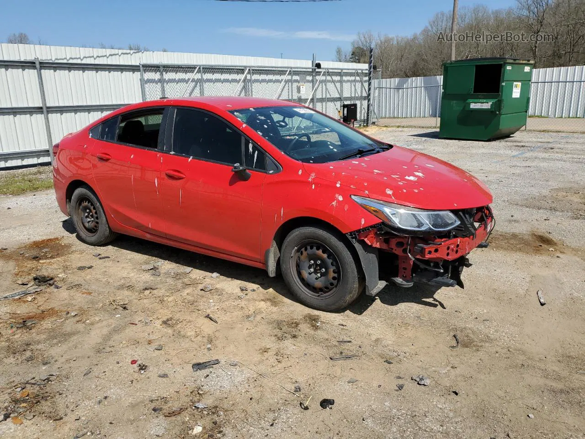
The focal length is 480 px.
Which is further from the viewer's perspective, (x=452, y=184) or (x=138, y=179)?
(x=138, y=179)

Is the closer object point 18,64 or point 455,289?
point 455,289

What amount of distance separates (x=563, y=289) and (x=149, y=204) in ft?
13.6

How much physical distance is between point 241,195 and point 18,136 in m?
10.4

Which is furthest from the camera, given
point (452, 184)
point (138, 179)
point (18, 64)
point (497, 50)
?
point (497, 50)

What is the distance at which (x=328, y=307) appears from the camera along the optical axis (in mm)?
3979

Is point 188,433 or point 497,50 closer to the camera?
point 188,433

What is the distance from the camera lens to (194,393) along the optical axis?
3.02 meters

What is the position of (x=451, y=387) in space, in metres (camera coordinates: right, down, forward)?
(1.02, 1.08, 3.06)

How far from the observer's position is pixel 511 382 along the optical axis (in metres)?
3.09

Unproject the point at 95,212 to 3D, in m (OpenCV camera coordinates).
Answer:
(-2.35, -0.08, 5.68)

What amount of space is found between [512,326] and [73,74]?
12.8 meters

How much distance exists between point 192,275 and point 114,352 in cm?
150

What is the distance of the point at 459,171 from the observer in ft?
14.5

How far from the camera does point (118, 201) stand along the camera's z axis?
523cm

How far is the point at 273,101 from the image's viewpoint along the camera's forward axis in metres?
5.17

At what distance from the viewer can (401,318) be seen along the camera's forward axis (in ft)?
13.0

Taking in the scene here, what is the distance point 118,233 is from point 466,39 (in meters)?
44.9

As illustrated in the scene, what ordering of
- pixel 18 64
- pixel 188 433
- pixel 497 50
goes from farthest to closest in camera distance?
pixel 497 50
pixel 18 64
pixel 188 433

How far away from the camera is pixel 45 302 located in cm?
443

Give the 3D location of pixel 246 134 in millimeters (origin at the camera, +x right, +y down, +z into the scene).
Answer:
(-411, -759, 4262)

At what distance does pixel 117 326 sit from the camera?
3920 millimetres

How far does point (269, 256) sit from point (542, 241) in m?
3.64
